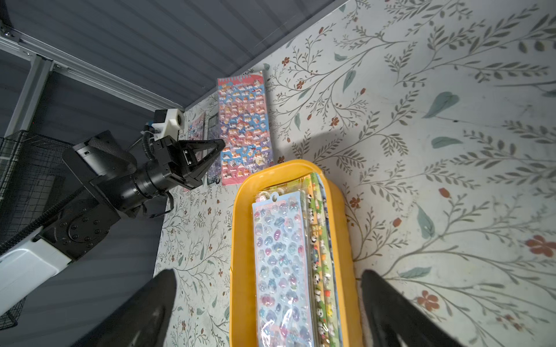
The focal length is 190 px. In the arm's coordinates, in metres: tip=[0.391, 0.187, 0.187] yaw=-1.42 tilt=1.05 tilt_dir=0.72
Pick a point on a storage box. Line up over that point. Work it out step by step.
Storage box: pixel (294, 169)
Spot straight below the gripper: (377, 264)
Error right in the picture ≈ -0.062 m
Error up in the picture ≈ 0.103 m
Picture right, in the arm's axes = (cos(yaw), sin(yaw)) = (cos(-1.42), sin(-1.42)) = (0.150, -0.989)
Picture up, in the arm's axes = (-sin(yaw), cos(yaw)) = (0.989, 0.150)
Move = error right × picture right + error up × picture up = -0.062 × (0.150, -0.989) + 0.103 × (0.989, 0.150) = (0.093, 0.077) m
New position = tip + move = (0.391, 0.187) + (0.093, 0.077) = (0.484, 0.264) m
Length of the move = √(0.093² + 0.077²) = 0.121 m
Lined up already (within 0.02 m)? 0.121 ≥ 0.02, so no
